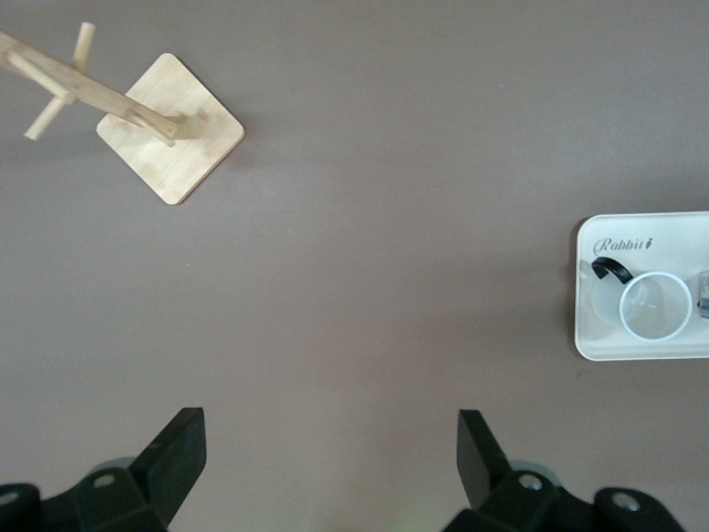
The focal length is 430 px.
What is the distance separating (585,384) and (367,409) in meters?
0.344

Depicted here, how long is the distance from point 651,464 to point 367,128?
692mm

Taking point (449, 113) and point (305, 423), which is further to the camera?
point (305, 423)

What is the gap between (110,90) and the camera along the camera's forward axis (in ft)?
1.490

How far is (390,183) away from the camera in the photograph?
637 millimetres

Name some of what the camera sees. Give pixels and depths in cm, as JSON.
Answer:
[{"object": "tray", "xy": [587, 288], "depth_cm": 64.7}]

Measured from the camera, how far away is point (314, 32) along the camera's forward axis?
61.5cm

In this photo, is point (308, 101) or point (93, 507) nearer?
point (93, 507)

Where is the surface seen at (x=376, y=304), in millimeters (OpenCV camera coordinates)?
(28, 51, 658)

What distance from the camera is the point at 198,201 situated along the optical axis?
0.645 metres

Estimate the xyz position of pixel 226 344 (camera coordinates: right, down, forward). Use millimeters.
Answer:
(-205, 115, 669)

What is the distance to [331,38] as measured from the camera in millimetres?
616

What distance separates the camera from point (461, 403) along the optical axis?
67.3 cm

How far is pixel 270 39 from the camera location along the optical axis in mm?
617

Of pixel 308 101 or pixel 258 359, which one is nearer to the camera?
pixel 308 101

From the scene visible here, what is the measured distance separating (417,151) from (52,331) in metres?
0.632

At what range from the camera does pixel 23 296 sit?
665 millimetres

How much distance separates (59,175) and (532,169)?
2.329 ft
